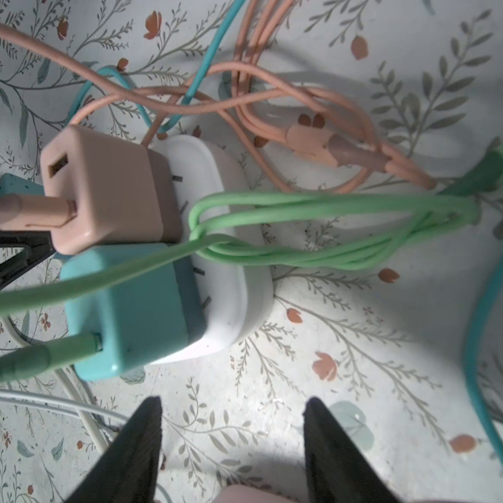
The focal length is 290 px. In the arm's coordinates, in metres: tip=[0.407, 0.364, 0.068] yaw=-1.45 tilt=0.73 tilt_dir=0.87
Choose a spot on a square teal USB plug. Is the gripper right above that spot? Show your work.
Square teal USB plug: at (144, 314)
Where the gripper would land: (290, 361)
Gap right in the image ~ -0.028 m
Gap up in the image ~ 0.029 m
Image right, in the arm's axes = (cos(yaw), sin(yaw)) = (cos(-1.45), sin(-1.45)) = (0.121, -0.993)
Image up, in the arm's axes = (-sin(yaw), cos(yaw)) = (0.993, 0.121)
Move = gap right * image right + gap up * image up = -0.028 * (0.121, -0.993) + 0.029 * (0.993, 0.121) = (0.025, 0.031) m
Target = tip + move = (0.407, 0.364) + (0.025, 0.031) = (0.432, 0.395) m
Distance to move = sqrt(0.025**2 + 0.031**2) = 0.040 m
Lined up (within 0.02 m)? 0.040 >= 0.02, so no
